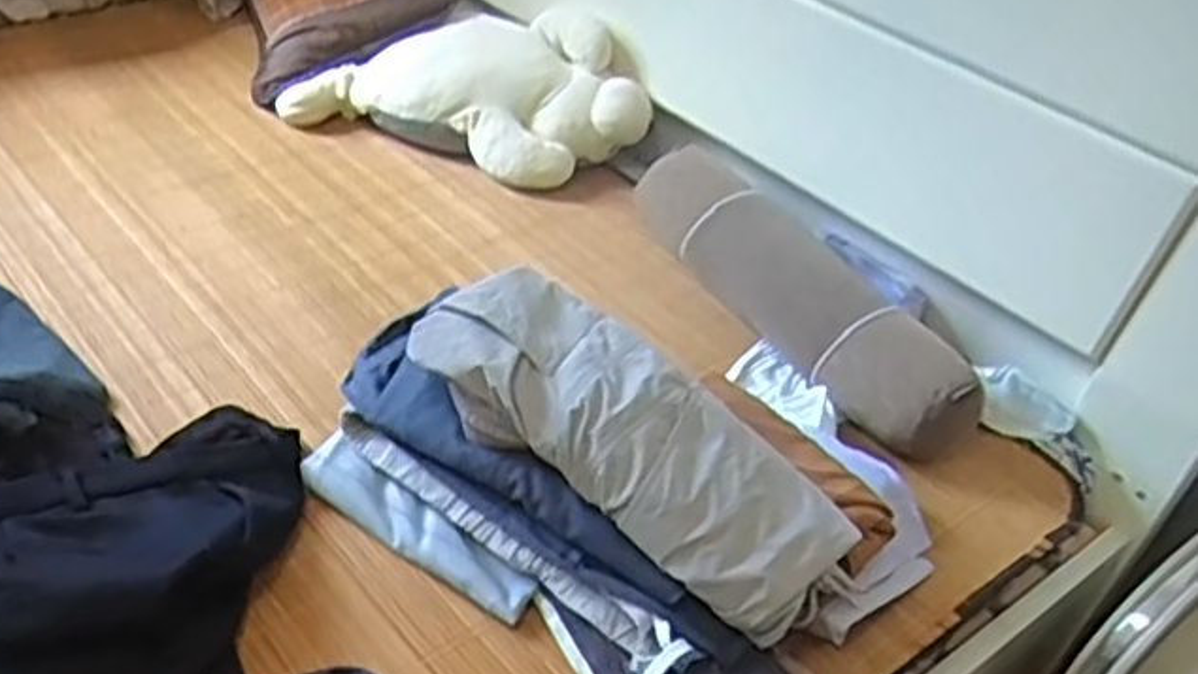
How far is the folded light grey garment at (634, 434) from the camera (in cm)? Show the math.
Edge pixels: (438, 301), (821, 579)
True size ~ 37.6 cm
Apparent size = sqrt((821 - 438)**2 + (579 - 301)**2) = 473 px
Focal length ~ 1110 px
Distance = focal length * true size / apparent size = 1110 * 37.6 / 473 = 88.2 cm
